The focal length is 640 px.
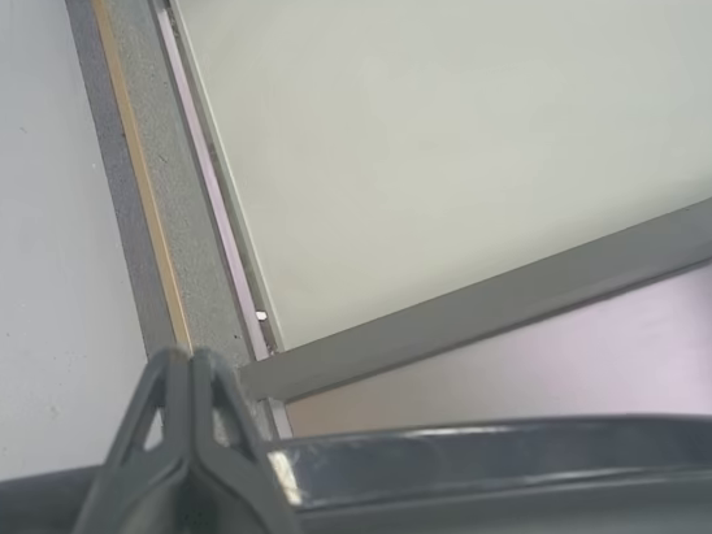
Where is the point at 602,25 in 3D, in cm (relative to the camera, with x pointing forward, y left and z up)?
(131.9, -44.2, 44.3)

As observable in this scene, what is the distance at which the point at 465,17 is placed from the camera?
1.390 metres

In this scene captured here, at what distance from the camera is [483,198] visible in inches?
51.75

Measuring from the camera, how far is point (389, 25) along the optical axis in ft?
4.701

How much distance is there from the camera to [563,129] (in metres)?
1.302

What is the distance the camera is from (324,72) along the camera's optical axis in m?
1.457

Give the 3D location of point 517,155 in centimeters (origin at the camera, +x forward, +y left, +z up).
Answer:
(131.3, -29.5, 20.6)

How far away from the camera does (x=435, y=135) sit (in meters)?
1.363

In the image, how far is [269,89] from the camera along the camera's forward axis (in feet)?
4.887

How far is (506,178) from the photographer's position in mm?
1312

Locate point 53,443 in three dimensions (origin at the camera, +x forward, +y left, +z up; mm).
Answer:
(836, 424, -254)

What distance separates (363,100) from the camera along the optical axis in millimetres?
1420
